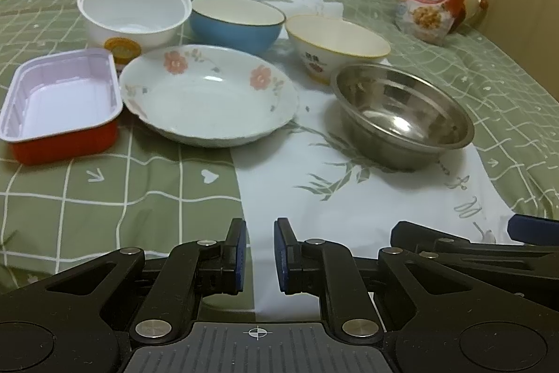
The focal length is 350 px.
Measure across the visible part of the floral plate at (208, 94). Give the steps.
Actual size ≈ 18.5 cm
Edge pixels: (120, 91), (298, 102)
Size in the image = √((298 − 120)² + (102 − 91)²) = 178 px
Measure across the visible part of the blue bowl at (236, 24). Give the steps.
Actual size ≈ 12.2 cm
Edge pixels: (191, 12), (279, 33)
Size in the image = √((279 − 191)² + (33 − 12)²) = 90 px
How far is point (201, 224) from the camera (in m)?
0.256
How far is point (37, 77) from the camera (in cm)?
35.9
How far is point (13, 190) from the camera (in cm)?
23.3
